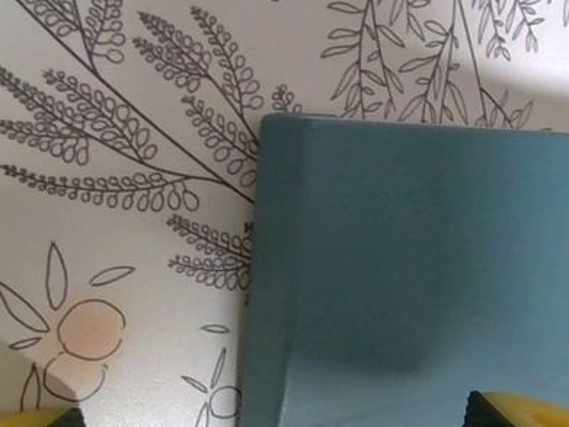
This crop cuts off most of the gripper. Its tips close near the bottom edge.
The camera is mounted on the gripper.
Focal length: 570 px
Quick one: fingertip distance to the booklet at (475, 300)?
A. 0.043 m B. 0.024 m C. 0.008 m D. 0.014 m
A
